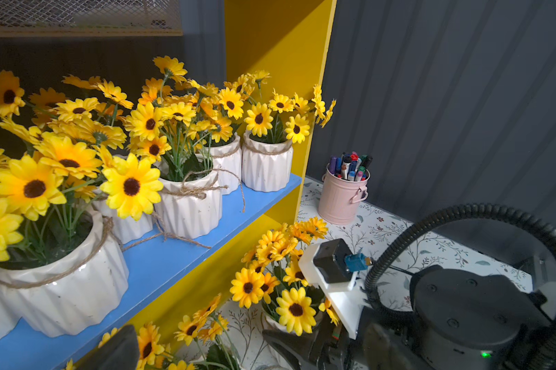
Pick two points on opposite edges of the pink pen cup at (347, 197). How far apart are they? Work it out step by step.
Actual span ≈ 9.8 cm
Edge pixels: (321, 194), (365, 199)
Apparent span = √((365 − 321)² + (199 − 194)²) = 44 px
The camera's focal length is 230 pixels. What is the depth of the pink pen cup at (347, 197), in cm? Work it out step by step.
Depth = focal length × actual span ÷ apparent span = 230 × 9.8 ÷ 44 = 51.2 cm
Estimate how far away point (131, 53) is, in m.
0.439
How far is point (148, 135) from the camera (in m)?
0.225
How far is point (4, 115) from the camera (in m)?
0.196
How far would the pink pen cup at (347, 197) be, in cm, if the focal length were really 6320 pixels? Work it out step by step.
Depth = focal length × actual span ÷ apparent span = 6320 × 9.8 ÷ 44 = 1407.6 cm
